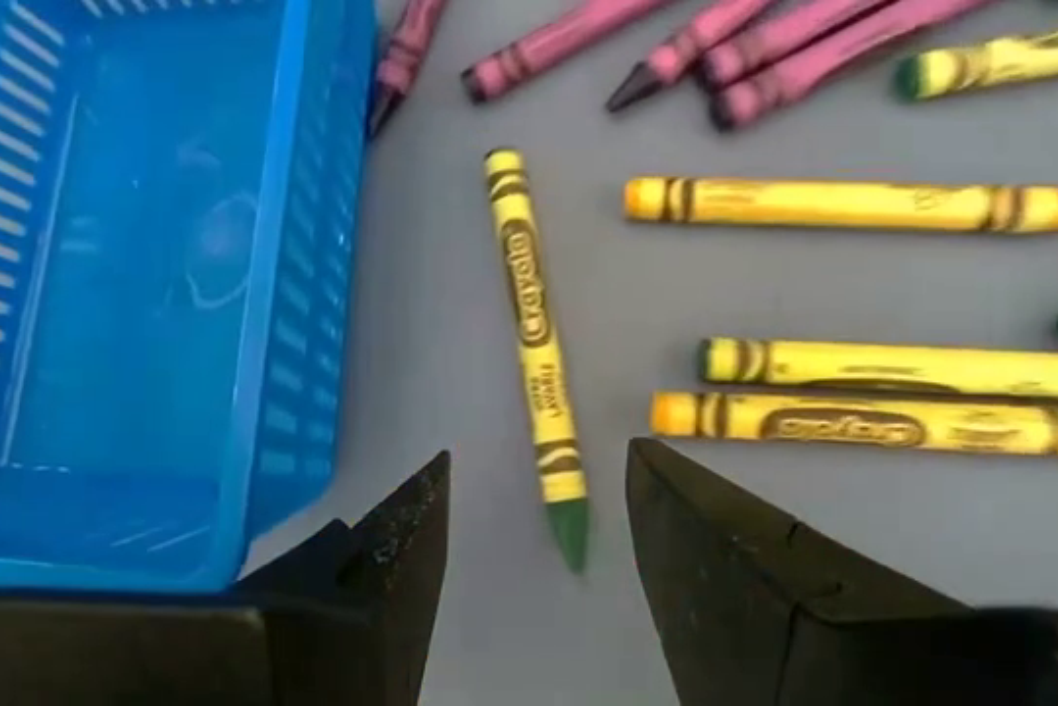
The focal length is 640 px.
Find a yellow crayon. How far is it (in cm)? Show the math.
Pixel: (533, 336)
Edge pixels: (499, 150), (580, 572)
Size in pixels = √((580 - 499)² + (572 - 150)²) = 430 px
True size ≈ 9.2 cm
Depth = focal length · true size / size in pixels = 640 · 9.2 / 430 = 13.7 cm
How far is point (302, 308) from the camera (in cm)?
10.9
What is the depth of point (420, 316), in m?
0.14
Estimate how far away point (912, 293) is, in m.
0.12
